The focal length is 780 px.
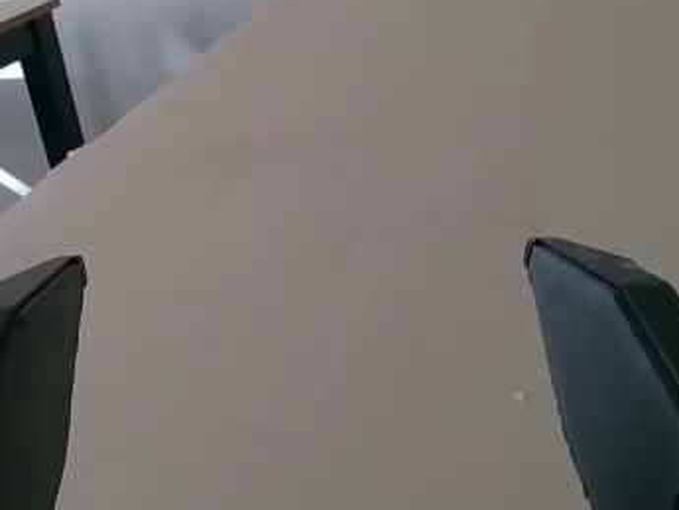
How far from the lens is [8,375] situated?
8.7 cm

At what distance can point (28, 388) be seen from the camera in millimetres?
94

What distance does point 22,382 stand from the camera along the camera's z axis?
0.301 feet

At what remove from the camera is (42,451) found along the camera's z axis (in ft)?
0.32

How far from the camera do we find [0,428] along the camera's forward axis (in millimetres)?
84

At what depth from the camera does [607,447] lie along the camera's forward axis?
0.10m

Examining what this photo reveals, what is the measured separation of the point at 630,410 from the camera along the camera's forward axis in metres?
0.09

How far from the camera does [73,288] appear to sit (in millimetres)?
117

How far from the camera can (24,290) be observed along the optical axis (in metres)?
0.10
